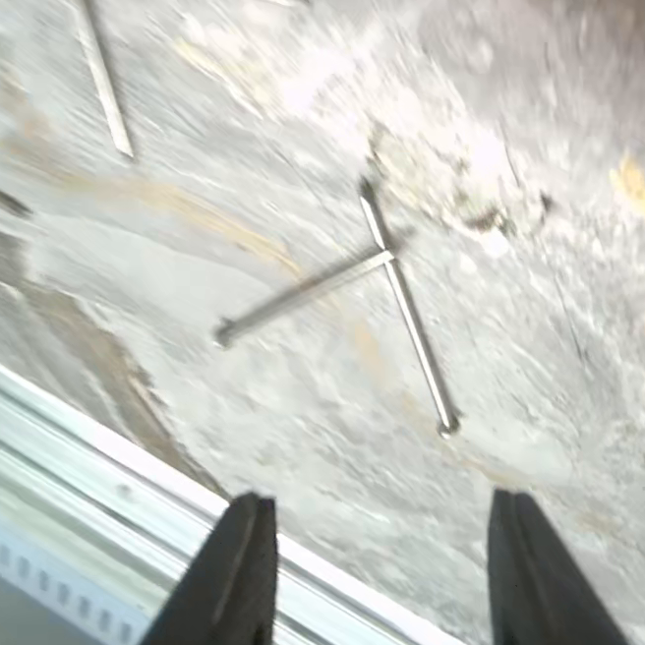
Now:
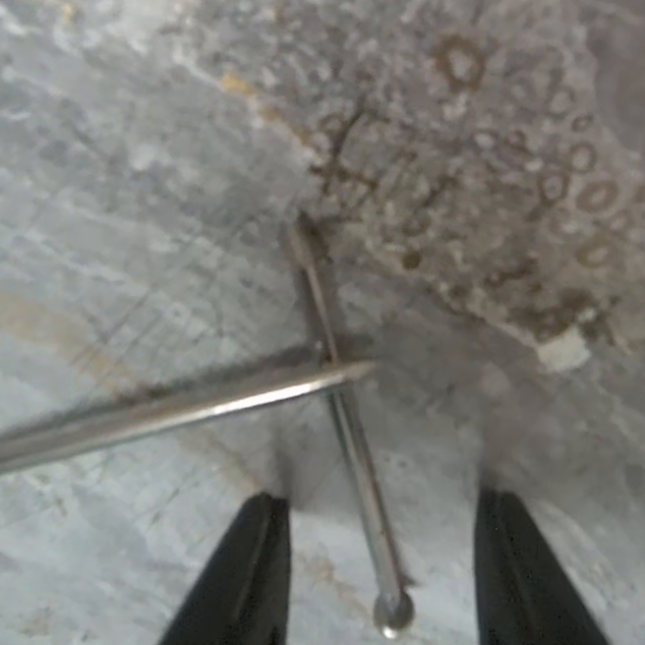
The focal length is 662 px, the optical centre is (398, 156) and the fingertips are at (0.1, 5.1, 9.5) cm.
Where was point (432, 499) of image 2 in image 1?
[456, 346]
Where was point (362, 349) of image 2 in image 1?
[400, 246]
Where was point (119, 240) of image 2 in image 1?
[294, 199]
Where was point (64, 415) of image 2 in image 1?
[275, 297]
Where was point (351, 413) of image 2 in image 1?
[403, 286]
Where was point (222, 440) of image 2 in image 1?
[347, 310]
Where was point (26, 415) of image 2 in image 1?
[259, 299]
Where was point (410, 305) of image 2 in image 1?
[418, 221]
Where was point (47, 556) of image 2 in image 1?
[271, 398]
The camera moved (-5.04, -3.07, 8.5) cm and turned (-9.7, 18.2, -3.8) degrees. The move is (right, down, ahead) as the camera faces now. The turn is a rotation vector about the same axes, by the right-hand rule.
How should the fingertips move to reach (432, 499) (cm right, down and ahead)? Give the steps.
Same point in image 1: (456, 346)
Lens distortion: small
With the camera's turn undone = (456, 346) rotated by (9.7, -18.2, 3.8) degrees = (235, 228)
Disparity in y = 228 - 499 = -271 px
Pixels from centre = 228 - 156 = 72 px
Depth = (focal length * move down - pixels from centre * move ahead) / disparity = (662 * (-3.07) - 72 * 8.5) / (-271) = (-2032.34 - 612) / (-271) = -2644.34 / (-271) = 9.8 cm
Right of the camera: about 0.5 cm
Down from the camera: about 4.7 cm
Offset = (right, down, depth) - fingertips = (0.5, 4.7, 9.8) - (0.1, 5.1, 9.5) = (0.4, -0.4, 0.3) cm
If I closed now, would that point be between the fingertips? yes
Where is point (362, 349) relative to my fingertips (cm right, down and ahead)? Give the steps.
Same point in image 1: (400, 246)
Lens distortion: small
With the camera's turn undone = (400, 246) rotated by (9.7, -18.2, 3.8) degrees = (181, 127)
Disparity in y = 127 - 349 = -222 px
Pixels from centre = 127 - 156 = -29 px
Depth = (focal length * move down - pixels from centre * move ahead) / disparity = (662 * (-3.07) - (-29) * 8.5) / (-222) = (-2032.34 - (-246.5)) / (-222) = -1785.84 / (-222) = 8.0 cm
Right of the camera = (x - centre x) * depth / focal length = (362 - 398) * 8.0 / 662 = -0.4 cm
Down from the camera = (y - centre y) * depth / focal length = (349 - 156) * 8.0 / 662 = 2.3 cm
Offset = (right, down, depth) - fingertips = (-0.4, 2.3, 8.0) - (0.1, 5.1, 9.5) = (-0.5, -2.8, -1.5) cm
If I closed now, would that point be between the fingertips? no
